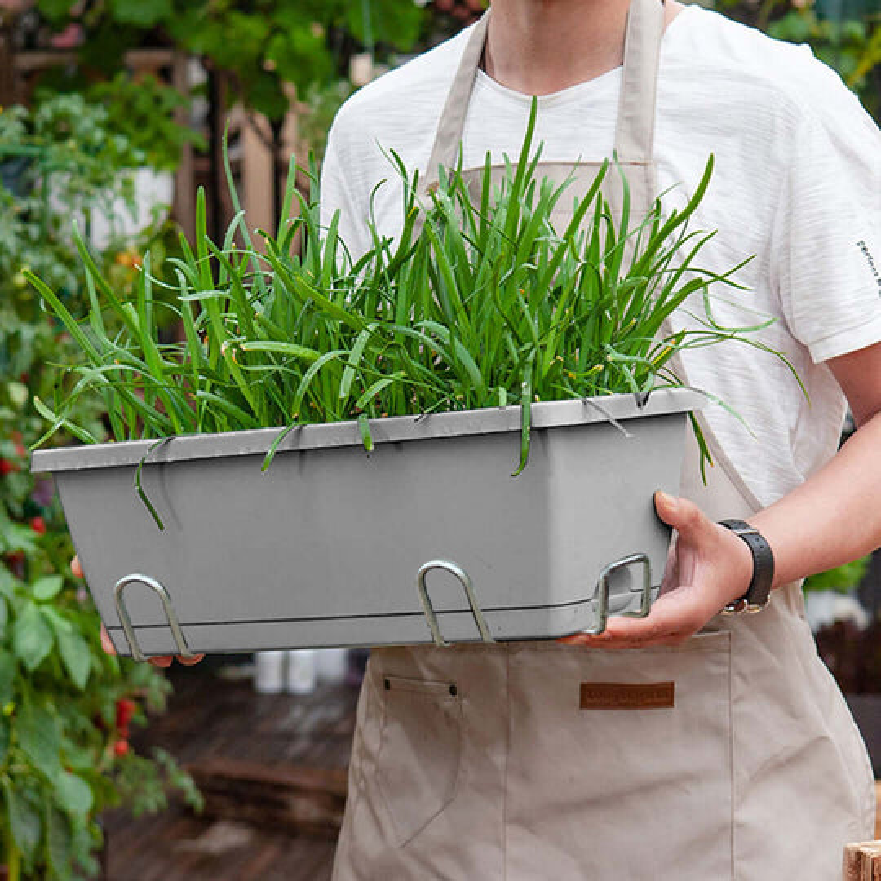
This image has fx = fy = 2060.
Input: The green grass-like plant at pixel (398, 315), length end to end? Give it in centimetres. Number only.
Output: 49
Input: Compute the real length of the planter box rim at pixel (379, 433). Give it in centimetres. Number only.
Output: 45
